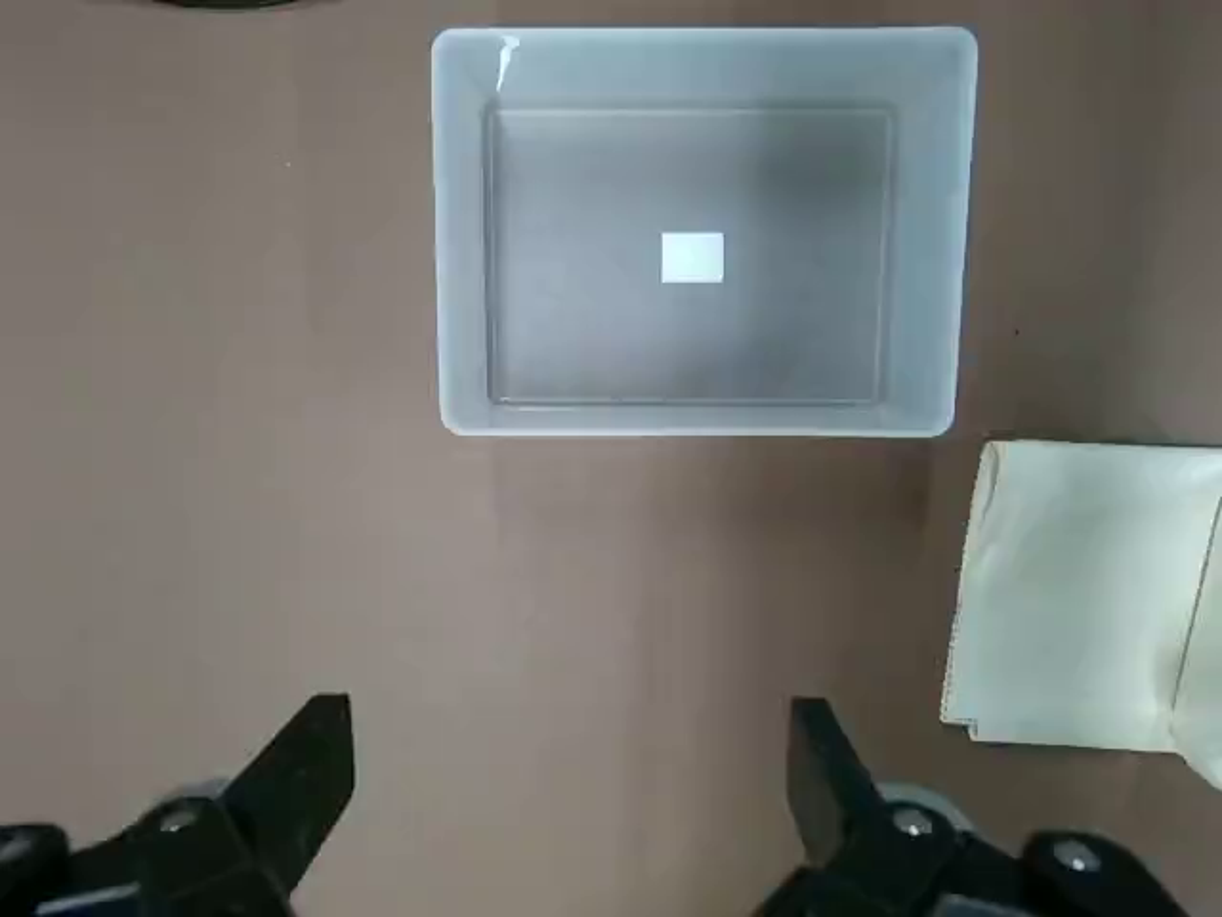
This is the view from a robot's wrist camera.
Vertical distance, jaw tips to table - 418 millimeters
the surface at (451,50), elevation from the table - 109 millimeters
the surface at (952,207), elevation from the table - 88 millimeters
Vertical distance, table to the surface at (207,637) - 0 millimeters
